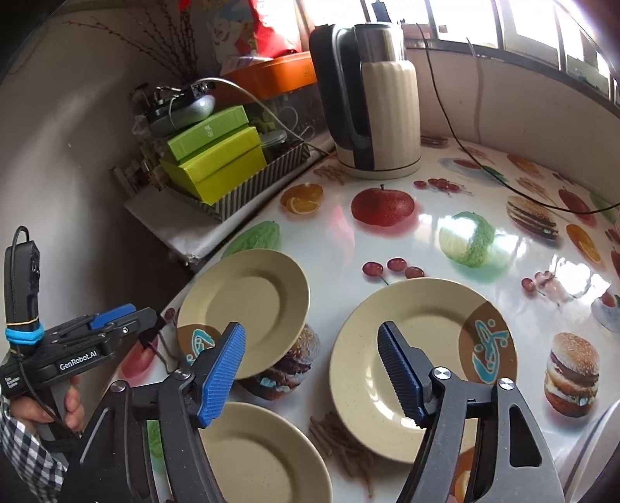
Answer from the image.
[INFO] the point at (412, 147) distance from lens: 30.3cm
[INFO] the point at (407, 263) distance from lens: 22.7cm
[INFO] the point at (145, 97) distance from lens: 57.5cm
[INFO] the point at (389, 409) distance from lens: 14.1cm
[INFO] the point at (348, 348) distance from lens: 17.1cm
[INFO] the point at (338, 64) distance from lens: 18.1cm
